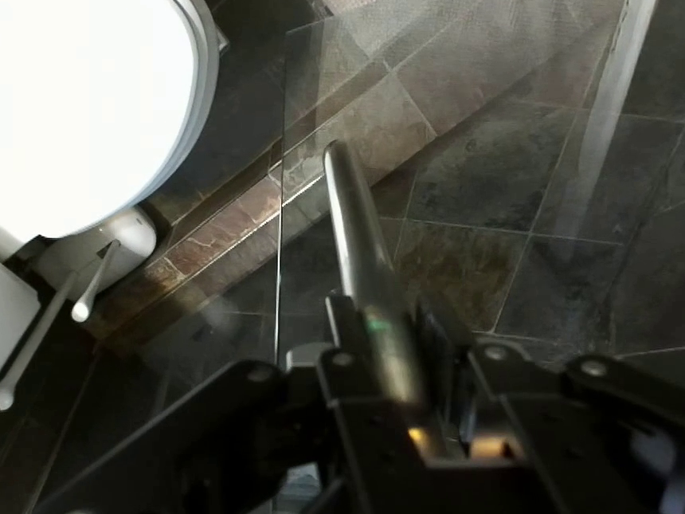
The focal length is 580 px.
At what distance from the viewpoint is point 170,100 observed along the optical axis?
2.821 ft

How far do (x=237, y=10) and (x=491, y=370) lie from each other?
1190mm

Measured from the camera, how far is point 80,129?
0.87m

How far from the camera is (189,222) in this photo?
1.28m

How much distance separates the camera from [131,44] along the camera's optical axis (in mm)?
815

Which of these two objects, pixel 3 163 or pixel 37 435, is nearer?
pixel 3 163

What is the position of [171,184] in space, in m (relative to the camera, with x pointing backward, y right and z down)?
(-1.345, -0.403, -0.171)

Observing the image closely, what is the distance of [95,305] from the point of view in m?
1.30

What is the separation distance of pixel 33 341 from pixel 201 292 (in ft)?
1.19

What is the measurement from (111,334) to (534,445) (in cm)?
136.0

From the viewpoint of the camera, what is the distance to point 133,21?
80.0 cm

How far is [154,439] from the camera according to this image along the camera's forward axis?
0.319 feet

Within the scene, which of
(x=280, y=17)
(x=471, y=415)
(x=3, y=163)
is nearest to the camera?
(x=471, y=415)

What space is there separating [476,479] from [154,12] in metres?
0.84

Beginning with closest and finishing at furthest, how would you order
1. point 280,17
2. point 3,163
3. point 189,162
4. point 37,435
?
point 3,163
point 37,435
point 280,17
point 189,162

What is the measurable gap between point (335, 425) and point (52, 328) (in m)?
1.28

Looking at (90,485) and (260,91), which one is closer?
(90,485)

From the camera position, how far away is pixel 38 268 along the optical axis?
1.25m

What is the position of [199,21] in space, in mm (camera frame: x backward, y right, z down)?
(-824, -206, -339)

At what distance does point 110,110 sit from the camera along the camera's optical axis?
859mm

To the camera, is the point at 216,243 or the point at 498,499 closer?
the point at 498,499

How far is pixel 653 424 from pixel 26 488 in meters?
1.10

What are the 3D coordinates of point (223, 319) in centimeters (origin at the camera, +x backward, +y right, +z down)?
(-131.9, -27.4, 14.5)
